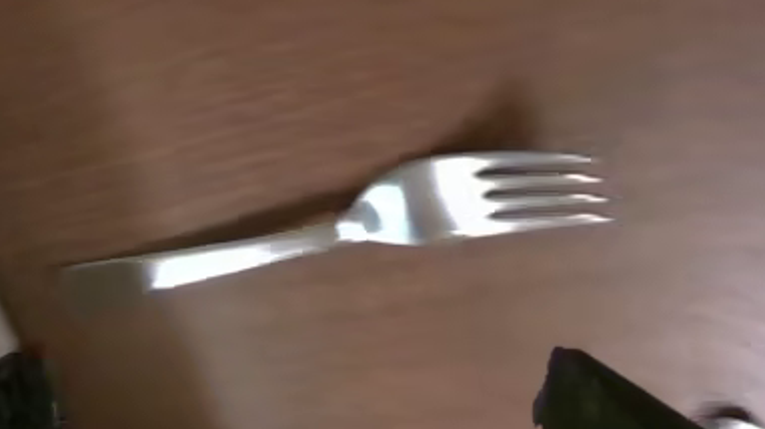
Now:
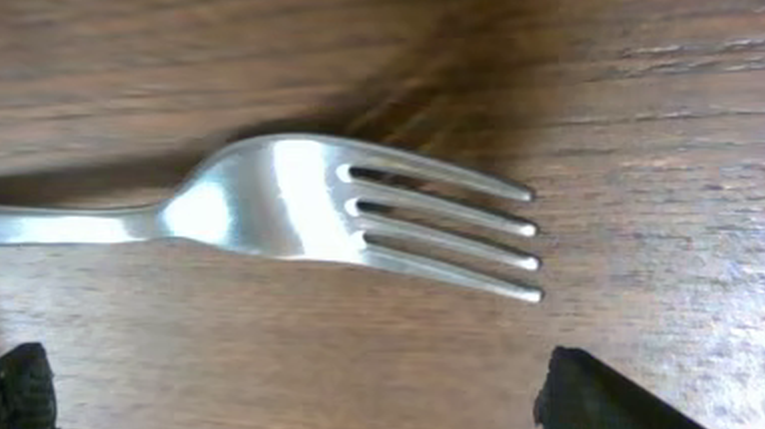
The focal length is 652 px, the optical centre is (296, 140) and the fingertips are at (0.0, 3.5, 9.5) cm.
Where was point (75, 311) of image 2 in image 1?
[275, 318]
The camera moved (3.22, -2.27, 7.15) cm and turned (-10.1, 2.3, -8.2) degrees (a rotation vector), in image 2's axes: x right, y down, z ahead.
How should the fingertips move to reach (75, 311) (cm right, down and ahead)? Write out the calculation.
In image 1: (275, 318)
Lens distortion: small
Without the rotation = (275, 318) rotated by (10.1, -2.3, 8.2) degrees = (233, 193)
Shift in x = 233 - 75 = 158 px
Pixels from centre = 233 - 296 = -63 px
Depth = (focal length * move right - pixels from centre * move ahead) / shift = (652 * 3.22 - (-63) * 7.15) / 158 = (2099.44 - (-450.45)) / 158 = 2549.89 / 158 = 16.1 cm
Right of the camera = (x - centre x) * depth / focal length = (75 - 296) * 16.1 / 652 = -5.5 cm
Down from the camera = (y - centre y) * depth / focal length = (311 - 140) * 16.1 / 652 = 4.2 cm
From the fingertips = (right, down, depth) - fingertips = (-5.5, 4.2, 16.1) - (0.0, 3.5, 9.5) = (-5.5, 0.7, 6.6) cm
Between the fingers? no
